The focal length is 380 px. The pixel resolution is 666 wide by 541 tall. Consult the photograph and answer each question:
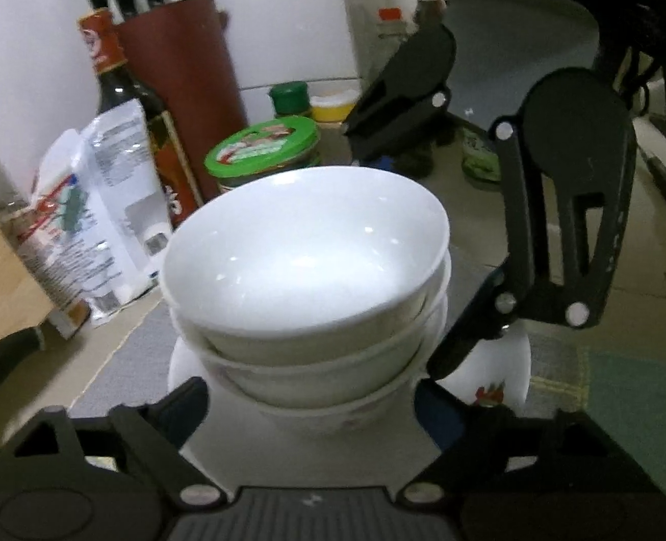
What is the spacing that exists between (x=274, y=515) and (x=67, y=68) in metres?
0.421

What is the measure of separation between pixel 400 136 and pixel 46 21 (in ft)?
1.223

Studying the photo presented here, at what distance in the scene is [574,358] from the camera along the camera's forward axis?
192mm

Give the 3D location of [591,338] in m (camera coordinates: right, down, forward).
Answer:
(0.165, 0.040, 0.199)

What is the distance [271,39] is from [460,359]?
14.47 inches

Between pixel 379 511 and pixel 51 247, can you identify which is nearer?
pixel 379 511

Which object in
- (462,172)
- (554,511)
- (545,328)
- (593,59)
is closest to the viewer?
(554,511)

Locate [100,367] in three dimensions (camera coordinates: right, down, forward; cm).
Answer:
(-17.8, 7.3, 24.5)

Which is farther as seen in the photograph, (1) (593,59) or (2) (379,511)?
(1) (593,59)

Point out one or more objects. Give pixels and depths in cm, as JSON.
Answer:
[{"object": "white plate", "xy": [500, 374], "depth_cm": 15.9}, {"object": "white bag", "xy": [97, 216], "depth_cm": 25.8}, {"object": "sauce bottle", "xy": [116, 86], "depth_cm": 25.4}, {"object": "brown knife block", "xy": [184, 78], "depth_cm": 30.9}]

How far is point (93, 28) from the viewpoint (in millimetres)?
216

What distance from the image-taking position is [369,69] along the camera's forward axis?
0.319m

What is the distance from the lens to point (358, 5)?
12.03 inches

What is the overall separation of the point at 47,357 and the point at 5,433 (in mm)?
84

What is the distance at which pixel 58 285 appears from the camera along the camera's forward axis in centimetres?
26.1

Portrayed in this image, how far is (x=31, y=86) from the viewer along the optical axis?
24.8 cm

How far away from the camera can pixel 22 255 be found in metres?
0.242

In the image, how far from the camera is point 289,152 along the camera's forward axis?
0.283m
